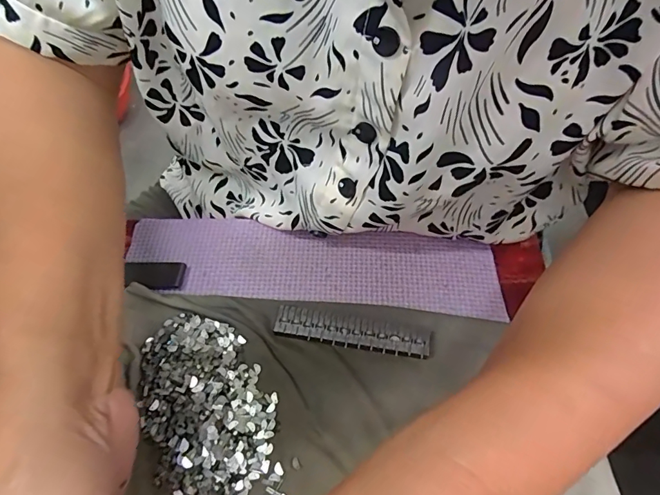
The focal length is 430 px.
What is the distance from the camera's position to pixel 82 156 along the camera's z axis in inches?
8.72

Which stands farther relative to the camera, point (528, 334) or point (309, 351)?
point (309, 351)

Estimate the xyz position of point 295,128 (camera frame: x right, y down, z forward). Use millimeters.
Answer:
(-20, -70, 252)

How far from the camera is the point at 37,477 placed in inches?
5.22

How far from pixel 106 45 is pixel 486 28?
0.207 metres

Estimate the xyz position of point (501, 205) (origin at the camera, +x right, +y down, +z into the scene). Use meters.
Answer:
(0.099, -0.024, 0.247)

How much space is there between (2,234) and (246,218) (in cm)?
16.9

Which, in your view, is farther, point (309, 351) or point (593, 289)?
point (309, 351)

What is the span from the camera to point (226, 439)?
0.245 metres

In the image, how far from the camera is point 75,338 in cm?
16.8

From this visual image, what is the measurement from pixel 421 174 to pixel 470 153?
0.026 meters

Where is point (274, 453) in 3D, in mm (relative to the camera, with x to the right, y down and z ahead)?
(-32, 118, 244)

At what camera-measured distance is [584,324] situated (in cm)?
14.6

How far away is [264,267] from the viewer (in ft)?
1.018

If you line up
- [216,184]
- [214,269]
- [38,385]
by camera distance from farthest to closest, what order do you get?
[216,184]
[214,269]
[38,385]

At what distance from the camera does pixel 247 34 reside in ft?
0.666

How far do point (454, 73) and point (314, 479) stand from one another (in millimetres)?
216

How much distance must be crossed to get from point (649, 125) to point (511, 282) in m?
0.158

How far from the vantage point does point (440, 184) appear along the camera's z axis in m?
0.230

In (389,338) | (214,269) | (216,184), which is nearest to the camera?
(389,338)

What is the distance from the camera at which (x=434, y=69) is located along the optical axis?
18.5 centimetres

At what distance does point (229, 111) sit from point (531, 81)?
0.165m
